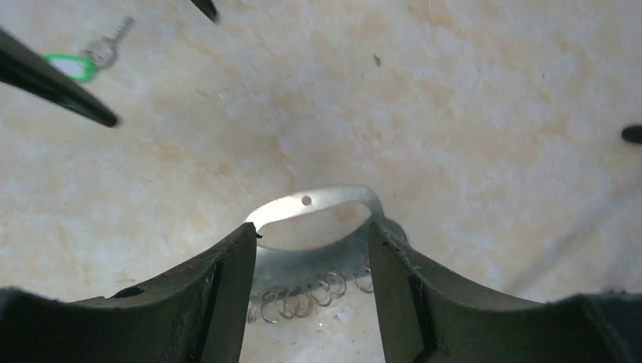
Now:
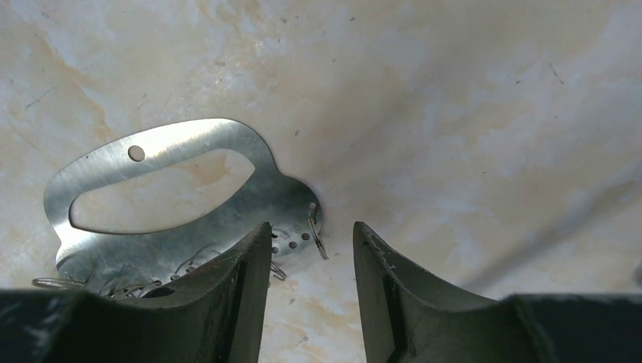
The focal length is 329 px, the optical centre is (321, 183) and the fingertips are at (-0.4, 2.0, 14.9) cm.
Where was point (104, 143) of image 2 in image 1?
[289, 193]
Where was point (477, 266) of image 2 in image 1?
[501, 286]
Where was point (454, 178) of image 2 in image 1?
[479, 226]
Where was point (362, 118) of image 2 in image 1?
[429, 190]
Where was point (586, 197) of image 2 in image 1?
[554, 242]
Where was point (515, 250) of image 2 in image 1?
[522, 276]
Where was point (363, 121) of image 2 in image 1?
[429, 191]
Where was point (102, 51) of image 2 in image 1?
[302, 149]
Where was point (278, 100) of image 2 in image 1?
[386, 178]
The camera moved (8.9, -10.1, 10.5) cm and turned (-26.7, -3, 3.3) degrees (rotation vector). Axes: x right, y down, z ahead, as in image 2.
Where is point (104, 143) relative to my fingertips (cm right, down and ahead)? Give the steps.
Match in image 1: (289, 193)
Lens distortion: small
With the camera's turn undone = (289, 193) rotated by (26.7, 3, -3.3) degrees = (300, 32)
Parallax in x = 300 - 104 = 196 px
Pixels from centre = 300 - 321 = -21 px
Depth = (focal length × move right - pixels from centre × move ahead) / parallax = (329 × 8.9 - (-21) × 10.5) / 196 = (2928.1 - (-220.5)) / 196 = 3148.6 / 196 = 16.1 cm
Right of the camera ≈ -10.8 cm
Down from the camera ≈ -2.0 cm
Offset = (right, down, depth) - fingertips = (-10.8, -2.0, 16.1) - (-0.4, 2.0, 14.9) = (-10.4, -4.0, 1.2) cm
Is that point where the fingertips would close? no
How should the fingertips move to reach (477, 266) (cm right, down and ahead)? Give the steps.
Match in image 1: (501, 286)
Lens distortion: small
With the camera's turn undone = (501, 286) rotated by (26.7, 3, -3.3) degrees = (520, 119)
Parallax in y = 119 - 266 = -147 px
Pixels from centre = 119 - 183 = -64 px
Depth = (focal length × move down - pixels from centre × move ahead) / parallax = (329 × (-10.1) - (-64) × 10.5) / (-147) = (-3322.9 - (-672)) / (-147) = -2650.9 / (-147) = 18.0 cm
Right of the camera = (x - centre x) × depth / focal length = (477 - 321) × 18.0 / 329 = 8.5 cm
Down from the camera = (y - centre y) × depth / focal length = (266 - 183) × 18.0 / 329 = 4.5 cm
Offset = (right, down, depth) - fingertips = (8.5, 4.5, 18.0) - (-0.4, 2.0, 14.9) = (8.9, 2.5, 3.1) cm
Is that point where the fingertips would close? no
